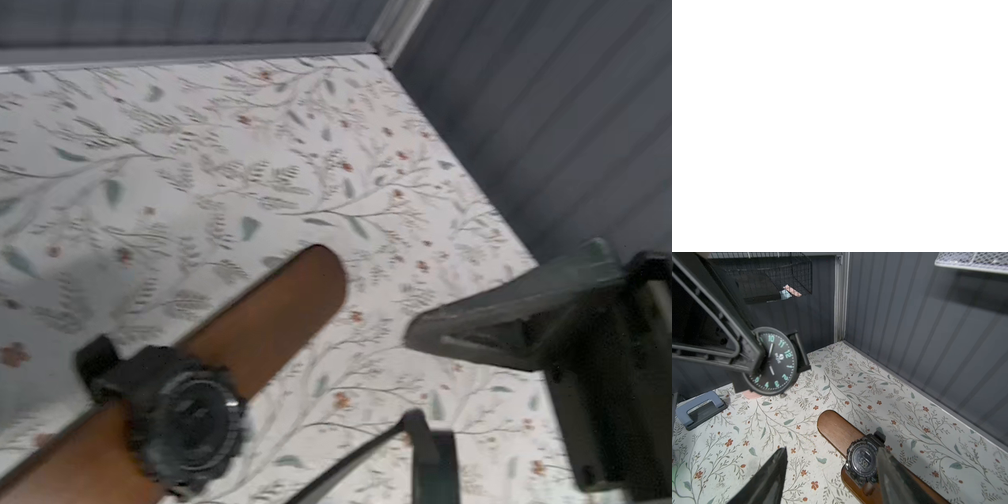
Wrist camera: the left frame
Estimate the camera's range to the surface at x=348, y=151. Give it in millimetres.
688 mm

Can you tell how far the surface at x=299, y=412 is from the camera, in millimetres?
459 mm

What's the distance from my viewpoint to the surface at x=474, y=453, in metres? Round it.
0.51 m

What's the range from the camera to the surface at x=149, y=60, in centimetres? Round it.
61 cm

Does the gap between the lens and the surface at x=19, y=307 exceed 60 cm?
nope

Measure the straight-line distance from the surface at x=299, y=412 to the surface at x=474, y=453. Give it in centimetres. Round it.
19 cm

